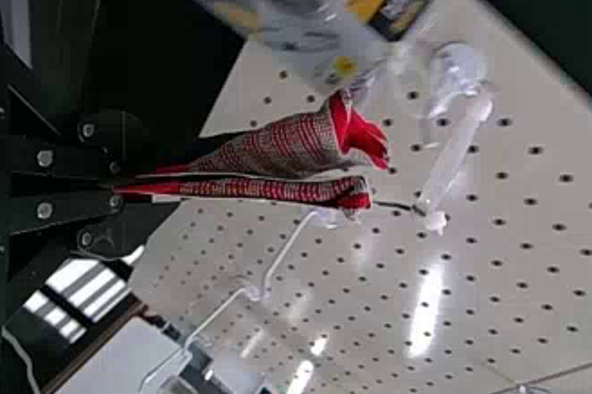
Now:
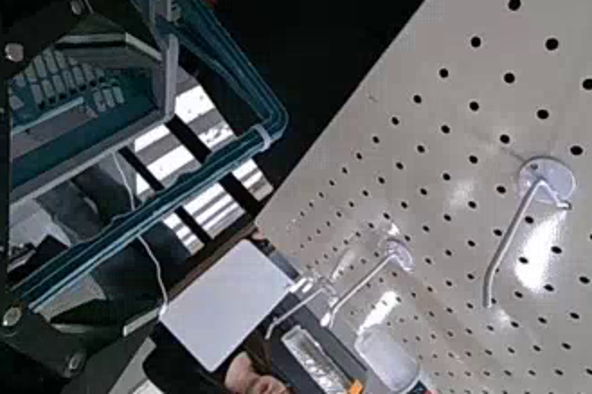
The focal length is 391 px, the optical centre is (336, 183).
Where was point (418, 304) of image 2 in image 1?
[272, 330]
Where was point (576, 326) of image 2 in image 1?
[371, 317]
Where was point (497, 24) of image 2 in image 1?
[262, 112]
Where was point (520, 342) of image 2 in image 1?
[345, 342]
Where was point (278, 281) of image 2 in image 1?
[173, 356]
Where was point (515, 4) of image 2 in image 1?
[270, 100]
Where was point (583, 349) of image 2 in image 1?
[382, 334]
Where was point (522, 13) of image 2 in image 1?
[273, 105]
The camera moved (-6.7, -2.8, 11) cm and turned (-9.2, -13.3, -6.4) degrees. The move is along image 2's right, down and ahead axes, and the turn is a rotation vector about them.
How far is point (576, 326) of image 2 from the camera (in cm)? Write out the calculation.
Same point in image 1: (371, 317)
Lens distortion: small
Without the rotation = (371, 317) rotated by (9.2, 13.3, 6.4) degrees = (451, 262)
Shift in x = 451 - 576 = -125 px
Pixels from centre = 451 - 336 = 115 px
Depth = (focal length · move right - pixels from centre · move ahead) / shift = (391 · (-6.7) - 115 · 11) / (-125) = (-2619.7 - 1265) / (-125) = -3884.7 / (-125) = 31.1 cm
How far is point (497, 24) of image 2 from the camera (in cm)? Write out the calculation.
Same point in image 1: (262, 112)
Lens distortion: small
Without the rotation = (262, 112) rotated by (9.2, 13.3, 6.4) degrees = (365, 43)
Shift in x = 365 - 497 = -132 px
Pixels from centre = 365 - 336 = 29 px
Depth = (focal length · move right - pixels from centre · move ahead) / shift = (391 · (-6.7) - 29 · 11) / (-132) = (-2619.7 - 319) / (-132) = -2938.7 / (-132) = 22.3 cm
